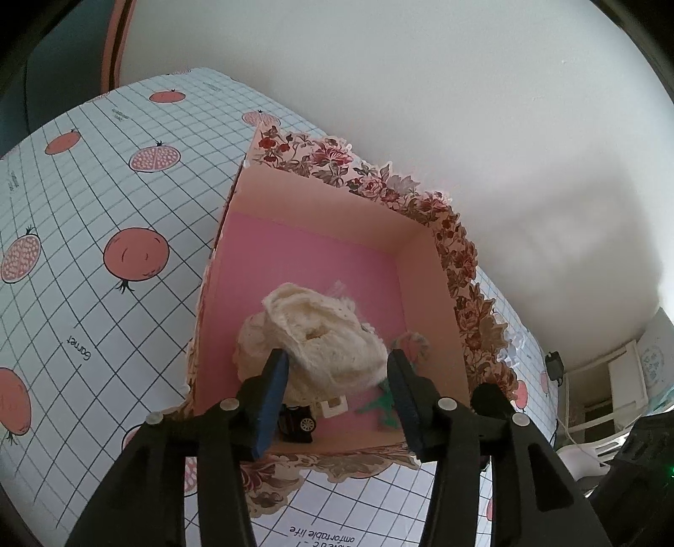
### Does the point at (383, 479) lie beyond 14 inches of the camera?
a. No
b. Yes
a

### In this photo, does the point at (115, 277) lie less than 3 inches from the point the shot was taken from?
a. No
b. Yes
a

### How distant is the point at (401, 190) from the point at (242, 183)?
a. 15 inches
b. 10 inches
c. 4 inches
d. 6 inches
d

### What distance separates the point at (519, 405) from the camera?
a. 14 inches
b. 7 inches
a

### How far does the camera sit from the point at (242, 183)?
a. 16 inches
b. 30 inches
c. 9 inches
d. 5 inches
c

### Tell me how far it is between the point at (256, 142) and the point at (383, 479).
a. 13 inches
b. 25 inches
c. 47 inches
a

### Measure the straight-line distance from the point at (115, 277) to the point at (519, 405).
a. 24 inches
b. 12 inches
a

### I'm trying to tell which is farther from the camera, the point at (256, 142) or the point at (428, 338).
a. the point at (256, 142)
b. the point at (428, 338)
b

